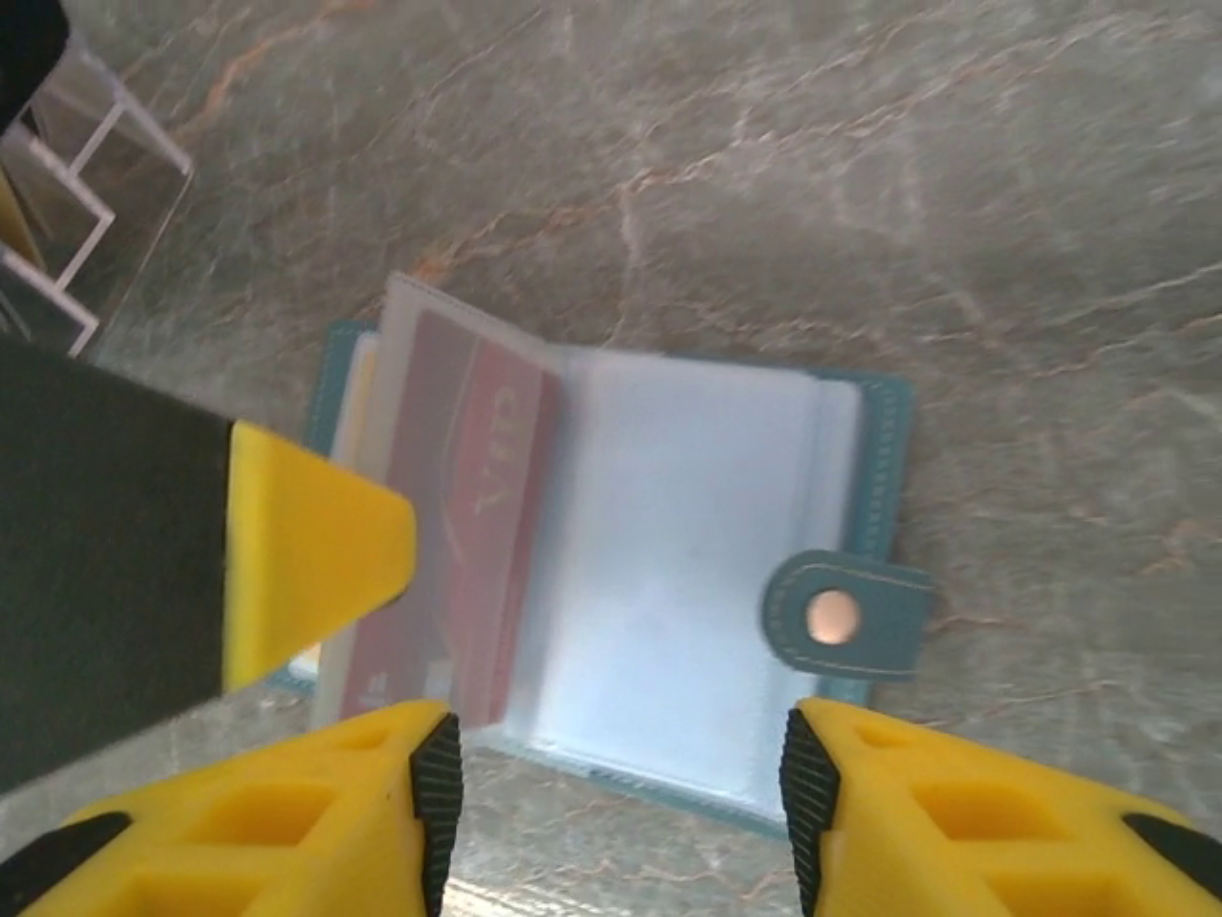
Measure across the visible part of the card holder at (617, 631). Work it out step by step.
Real size ≈ 10.1 cm
Opposite edges: (567, 769), (652, 354)
Size in the image = sqrt((652 - 567)^2 + (769 - 354)^2) = 424 px
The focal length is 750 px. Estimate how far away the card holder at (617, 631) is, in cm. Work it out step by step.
Depth = focal length * real size / size in the image = 750 * 10.1 / 424 = 17.9 cm
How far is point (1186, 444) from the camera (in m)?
0.15
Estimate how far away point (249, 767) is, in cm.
7.2
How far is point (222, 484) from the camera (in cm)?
9.5
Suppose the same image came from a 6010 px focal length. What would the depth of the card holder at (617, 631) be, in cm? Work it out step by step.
Depth = focal length * real size / size in the image = 6010 * 10.1 / 424 = 143.2 cm
